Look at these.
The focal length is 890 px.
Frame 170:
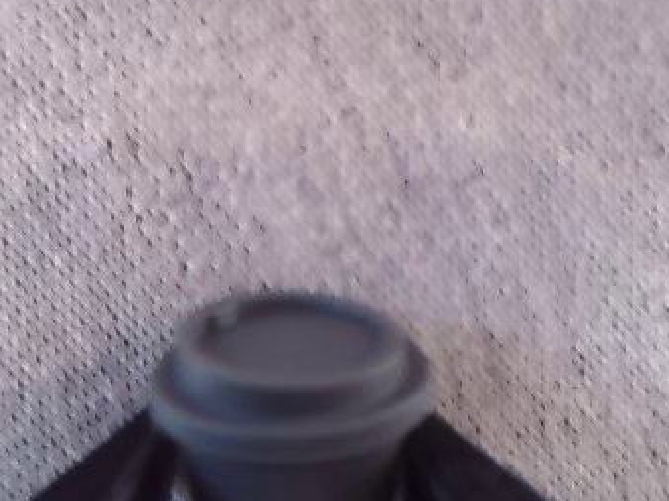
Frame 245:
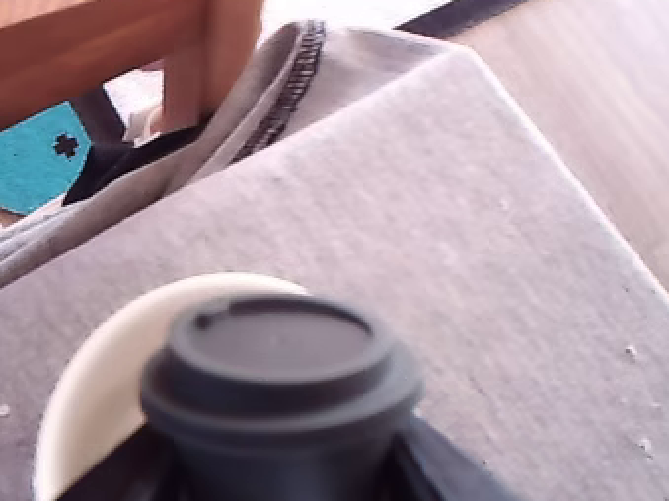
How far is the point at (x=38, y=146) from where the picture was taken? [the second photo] ~32.6 inches
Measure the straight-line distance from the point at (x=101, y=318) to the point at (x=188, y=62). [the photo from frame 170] ~1.7 inches
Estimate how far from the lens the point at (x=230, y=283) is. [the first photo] ~5.6 inches
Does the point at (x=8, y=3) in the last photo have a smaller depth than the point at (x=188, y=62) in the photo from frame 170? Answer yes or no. no
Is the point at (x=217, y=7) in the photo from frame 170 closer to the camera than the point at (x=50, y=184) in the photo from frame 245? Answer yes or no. yes
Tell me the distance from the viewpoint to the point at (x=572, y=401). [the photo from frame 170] ~6.3 inches
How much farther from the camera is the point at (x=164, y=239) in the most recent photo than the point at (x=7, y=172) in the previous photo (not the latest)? 3.3 inches
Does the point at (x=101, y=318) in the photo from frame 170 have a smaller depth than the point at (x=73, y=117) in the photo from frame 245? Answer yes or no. yes
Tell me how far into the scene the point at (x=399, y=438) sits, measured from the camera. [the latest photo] ~4.6 inches
